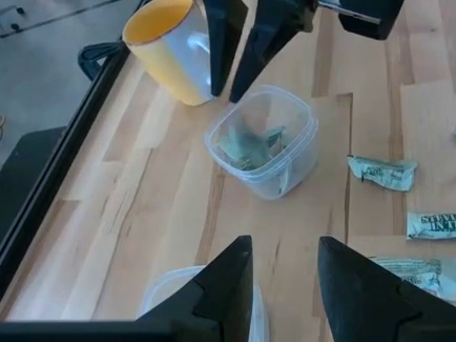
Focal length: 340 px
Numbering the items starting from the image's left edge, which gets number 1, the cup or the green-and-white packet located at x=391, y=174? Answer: the cup
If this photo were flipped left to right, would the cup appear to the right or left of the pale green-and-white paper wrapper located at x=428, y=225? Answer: right
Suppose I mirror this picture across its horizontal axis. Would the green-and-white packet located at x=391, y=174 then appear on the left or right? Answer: right
